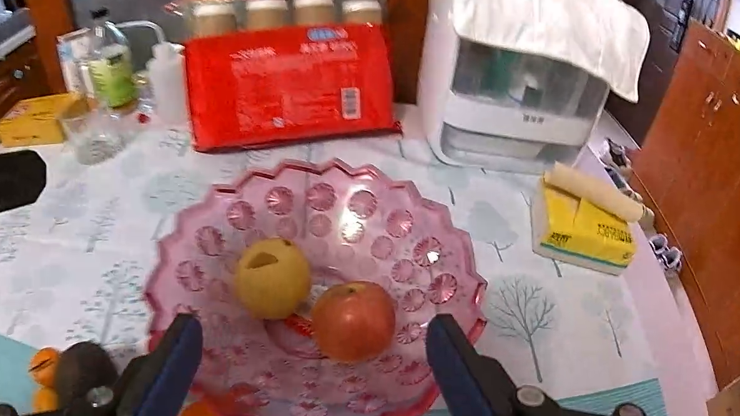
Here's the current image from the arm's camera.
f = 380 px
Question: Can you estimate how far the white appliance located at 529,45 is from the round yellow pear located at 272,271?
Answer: approx. 356 mm

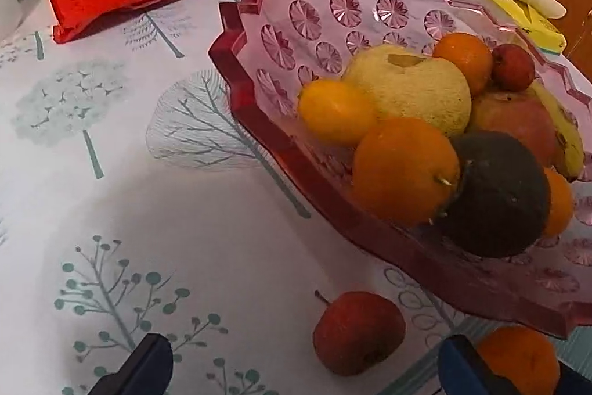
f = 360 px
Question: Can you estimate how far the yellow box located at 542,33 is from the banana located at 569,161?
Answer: approx. 290 mm

